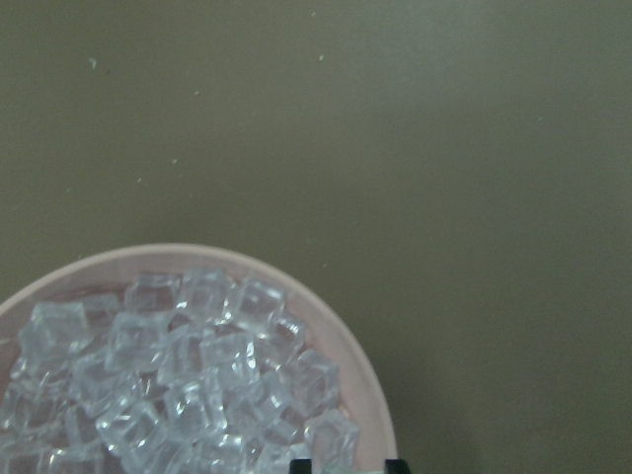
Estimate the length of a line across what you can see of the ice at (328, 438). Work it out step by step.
Actual size ≈ 2.6 cm
Opposite edges: (306, 441), (358, 436)
Apparent size = √((358 - 306)² + (441 - 436)²) = 52 px
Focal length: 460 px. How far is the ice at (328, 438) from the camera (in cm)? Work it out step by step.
Depth = focal length · actual size / apparent size = 460 · 2.6 / 52 = 23.0 cm
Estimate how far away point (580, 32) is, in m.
0.378
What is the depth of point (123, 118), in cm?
30.2
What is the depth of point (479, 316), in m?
0.322
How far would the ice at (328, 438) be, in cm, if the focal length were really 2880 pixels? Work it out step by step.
Depth = focal length · actual size / apparent size = 2880 · 2.6 / 52 = 144.0 cm
